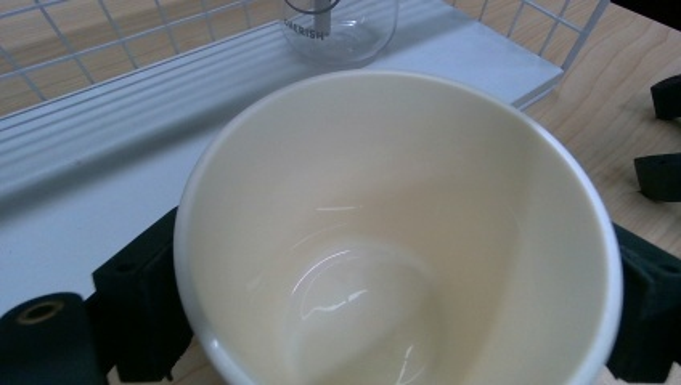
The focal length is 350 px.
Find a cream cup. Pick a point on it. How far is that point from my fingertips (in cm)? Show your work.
Where the fingertips would meet: at (370, 215), depth ≈ 11.4 cm
Cream cup: at (397, 233), depth ≈ 12.6 cm
Forward = object depth − fingertip depth = 12.6 − 11.4 = 1.2 cm
Right of the fingertips ≈ 1.1 cm
Down from the fingertips ≈ 0.7 cm
Distance = √(forward² + right² + down²) = √(1.2² + 1.1² + 0.7²) = 1.8 cm
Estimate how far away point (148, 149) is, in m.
0.171
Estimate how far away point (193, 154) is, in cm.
17.0
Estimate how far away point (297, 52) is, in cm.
21.5
